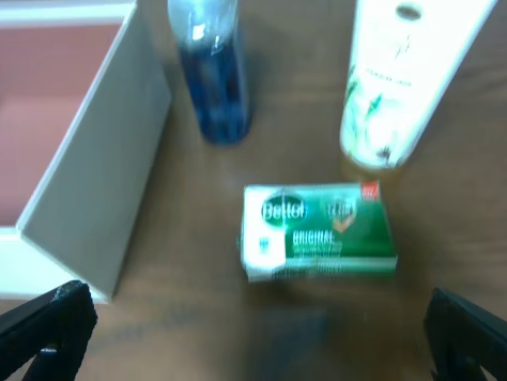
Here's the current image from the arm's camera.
Along the camera's axes, how far is it from the green soap packet located at 316,231 to the bottle located at 204,15 in each of left/right, up/down and forward/back?
=> 0.064 meters left, 0.126 meters up, 0.005 meters forward
if the fingers only open to 0.09 meters, is the green soap packet too wide for them? Return a boolean.
=> false
